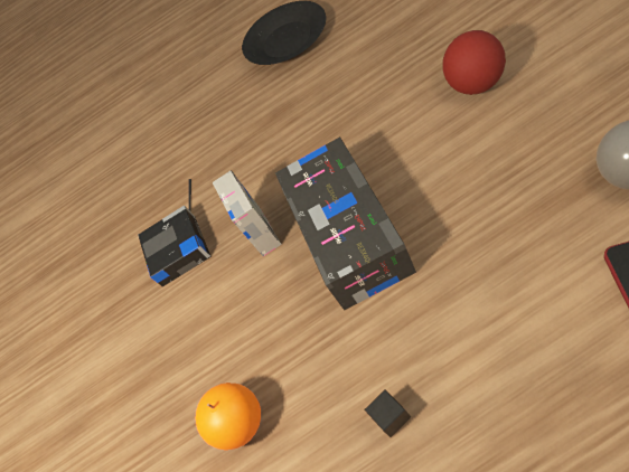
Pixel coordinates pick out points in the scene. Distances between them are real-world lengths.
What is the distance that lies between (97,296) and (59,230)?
0.166 meters

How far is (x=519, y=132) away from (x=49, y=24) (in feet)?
3.514

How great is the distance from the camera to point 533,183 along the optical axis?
1.900ft

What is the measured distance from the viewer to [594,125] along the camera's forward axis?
0.590 m

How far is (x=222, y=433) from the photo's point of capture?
1.632 feet

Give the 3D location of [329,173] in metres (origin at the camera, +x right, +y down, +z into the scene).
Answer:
(0.017, -0.069, 0.607)

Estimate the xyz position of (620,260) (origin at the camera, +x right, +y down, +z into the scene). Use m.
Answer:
(0.280, 0.022, 0.495)

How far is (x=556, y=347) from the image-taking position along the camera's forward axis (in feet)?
1.581

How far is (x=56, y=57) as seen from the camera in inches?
44.33

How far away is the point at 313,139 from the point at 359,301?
25.9 cm

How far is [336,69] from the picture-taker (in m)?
0.793

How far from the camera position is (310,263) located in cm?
62.7

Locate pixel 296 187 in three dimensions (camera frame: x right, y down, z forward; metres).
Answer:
(-0.021, -0.054, 0.614)

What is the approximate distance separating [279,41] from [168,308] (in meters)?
0.461

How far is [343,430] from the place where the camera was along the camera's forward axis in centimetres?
51.0

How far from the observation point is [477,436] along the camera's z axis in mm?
465
